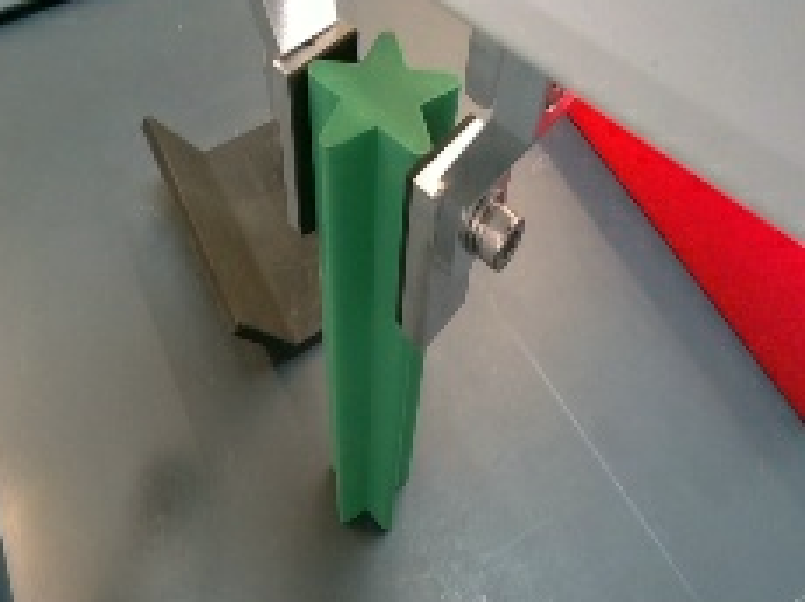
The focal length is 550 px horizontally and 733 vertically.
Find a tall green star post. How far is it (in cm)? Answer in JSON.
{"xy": [372, 120], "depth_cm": 12.2}
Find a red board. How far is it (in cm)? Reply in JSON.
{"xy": [754, 274], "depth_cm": 26.1}
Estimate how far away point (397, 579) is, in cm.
22.6
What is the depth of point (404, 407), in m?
0.18
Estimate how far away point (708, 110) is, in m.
0.06
